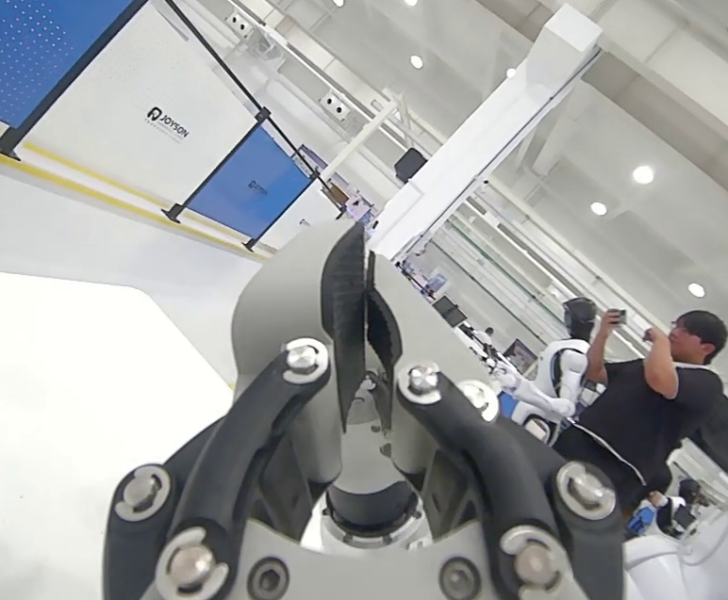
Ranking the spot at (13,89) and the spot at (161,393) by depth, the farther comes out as the spot at (13,89).
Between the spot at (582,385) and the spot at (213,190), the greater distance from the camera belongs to the spot at (213,190).
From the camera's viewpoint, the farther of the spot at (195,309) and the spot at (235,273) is the spot at (235,273).
